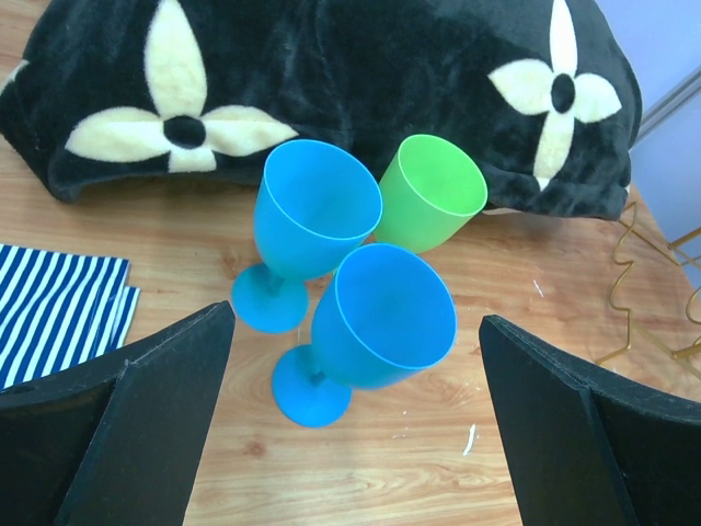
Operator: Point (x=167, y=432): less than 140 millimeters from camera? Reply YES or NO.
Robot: YES
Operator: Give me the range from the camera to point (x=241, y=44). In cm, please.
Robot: 31.6 centimeters.
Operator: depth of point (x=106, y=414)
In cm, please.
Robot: I'd estimate 7.7 centimeters.
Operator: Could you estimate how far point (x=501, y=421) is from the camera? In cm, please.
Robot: Around 12.7 centimeters.
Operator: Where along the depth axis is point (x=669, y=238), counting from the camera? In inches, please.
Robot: 33.8 inches or so.
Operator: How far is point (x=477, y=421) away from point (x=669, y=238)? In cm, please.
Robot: About 70.2 centimeters, straight-line.
